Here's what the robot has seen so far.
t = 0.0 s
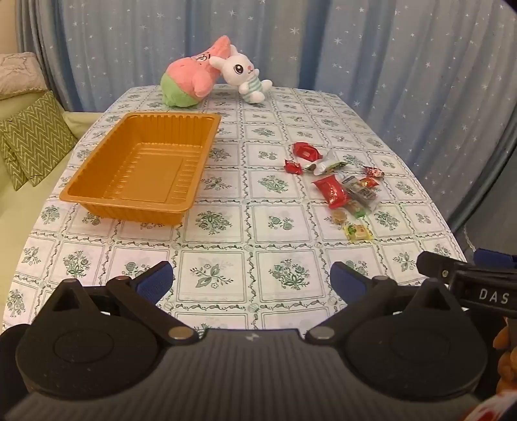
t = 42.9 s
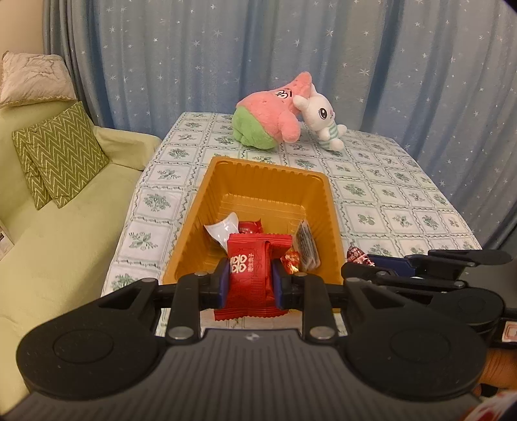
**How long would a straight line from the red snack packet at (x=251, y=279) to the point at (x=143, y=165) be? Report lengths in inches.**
40.6 inches

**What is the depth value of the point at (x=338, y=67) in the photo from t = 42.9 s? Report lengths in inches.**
27.8 inches

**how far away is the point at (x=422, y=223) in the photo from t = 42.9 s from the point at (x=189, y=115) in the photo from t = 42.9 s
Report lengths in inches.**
29.1 inches

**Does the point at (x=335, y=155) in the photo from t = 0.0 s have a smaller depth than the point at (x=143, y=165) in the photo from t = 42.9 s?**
yes

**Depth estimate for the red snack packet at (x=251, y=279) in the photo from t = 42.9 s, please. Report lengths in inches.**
5.3 inches

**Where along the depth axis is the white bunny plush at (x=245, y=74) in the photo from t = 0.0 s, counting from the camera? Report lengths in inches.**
23.3 inches

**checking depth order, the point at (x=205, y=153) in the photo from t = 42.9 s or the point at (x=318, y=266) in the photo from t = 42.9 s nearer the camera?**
the point at (x=318, y=266) in the photo from t = 42.9 s

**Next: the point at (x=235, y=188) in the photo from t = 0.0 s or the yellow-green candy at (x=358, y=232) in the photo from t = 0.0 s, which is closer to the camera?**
the yellow-green candy at (x=358, y=232) in the photo from t = 0.0 s

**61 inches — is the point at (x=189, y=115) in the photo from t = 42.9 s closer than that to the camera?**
yes

